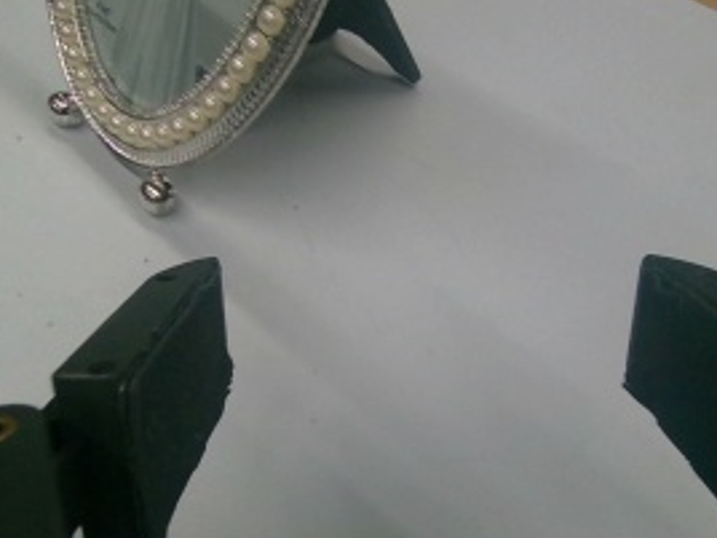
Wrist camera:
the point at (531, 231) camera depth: 8.2 inches
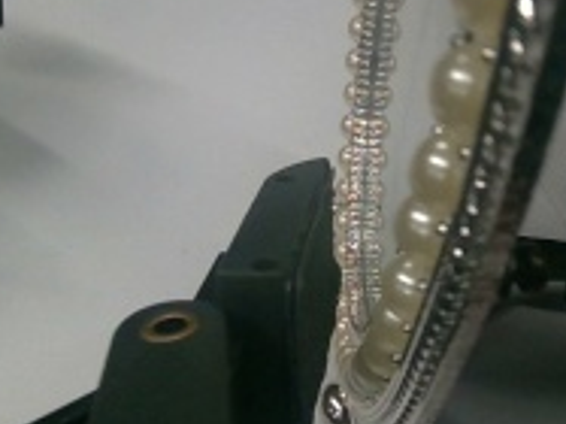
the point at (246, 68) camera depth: 9.6 inches
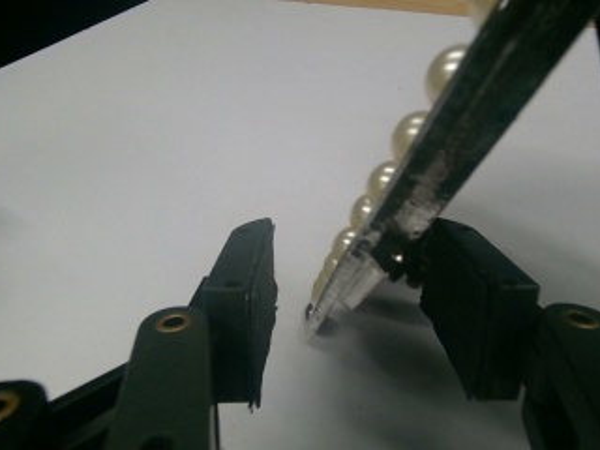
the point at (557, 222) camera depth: 6.7 inches
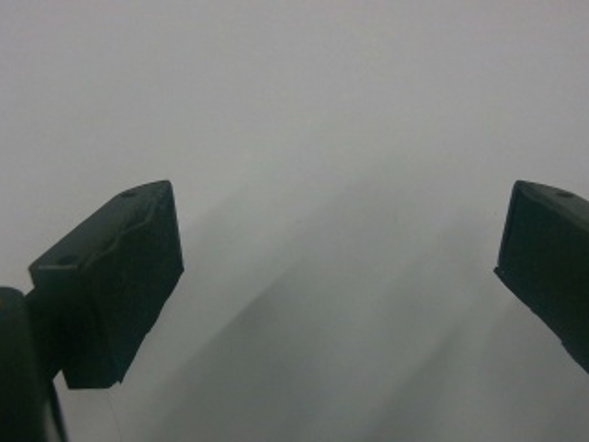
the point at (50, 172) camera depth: 6.0 inches
